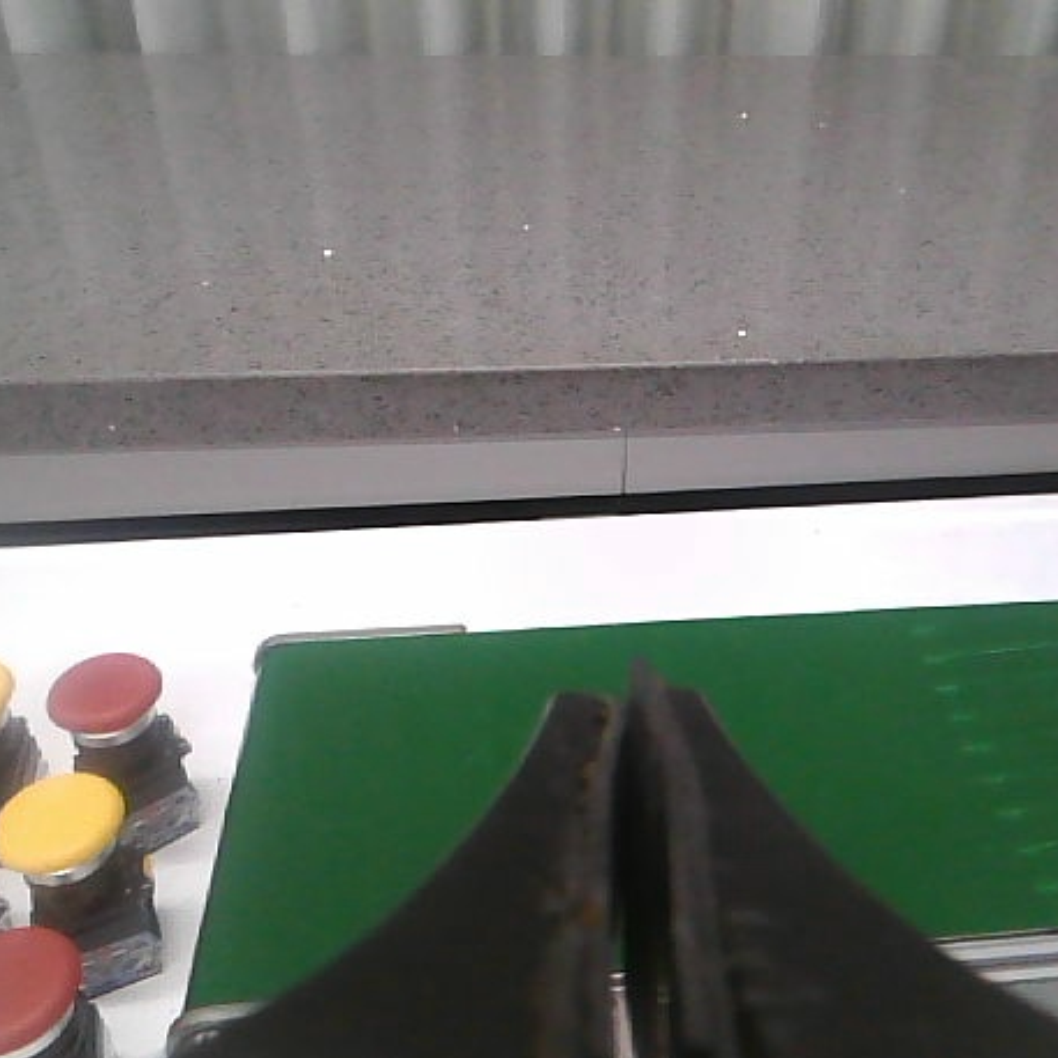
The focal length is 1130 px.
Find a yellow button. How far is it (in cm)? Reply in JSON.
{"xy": [61, 820], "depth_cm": 36.3}
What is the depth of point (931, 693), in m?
0.423
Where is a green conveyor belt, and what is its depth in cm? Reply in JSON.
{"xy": [1045, 765], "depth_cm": 39.6}
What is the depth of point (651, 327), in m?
0.609
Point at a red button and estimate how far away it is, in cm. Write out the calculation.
Pixel: (103, 695)
Opposite edges: (49, 693), (160, 693)
Span in pixels = 160 − 49 = 111 px
Real span ≈ 3.8 cm
Depth = focal length × real span ÷ span in pixels = 1130 × 3.8 ÷ 111 = 38.7 cm
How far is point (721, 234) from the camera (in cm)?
71.3
